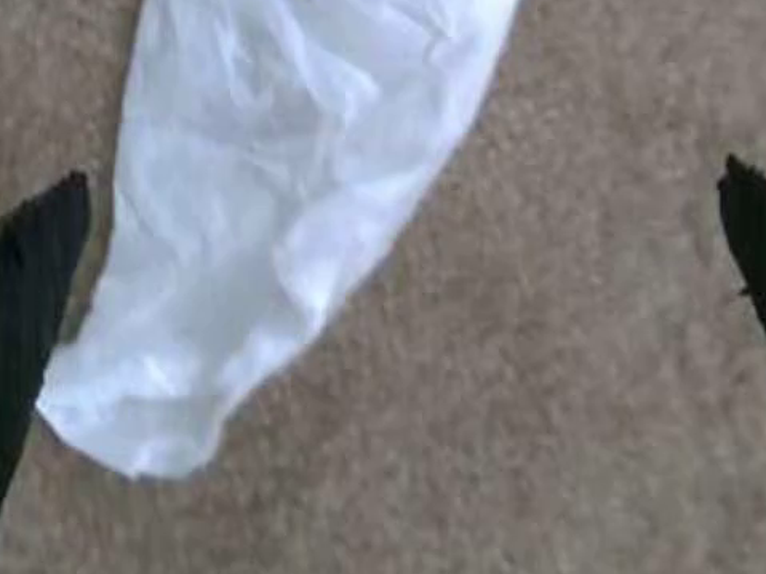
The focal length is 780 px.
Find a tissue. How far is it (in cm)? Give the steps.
Pixel: (298, 90)
Edge pixels: (140, 16), (470, 128)
Span in pixels = √((470 - 140)² + (128 - 16)²) = 348 px
Real span ≈ 7.3 cm
Depth = focal length · real span / span in pixels = 780 · 7.3 / 348 = 16.4 cm
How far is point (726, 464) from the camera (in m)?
0.173
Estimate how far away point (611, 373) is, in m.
0.174
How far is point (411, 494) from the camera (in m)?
0.166
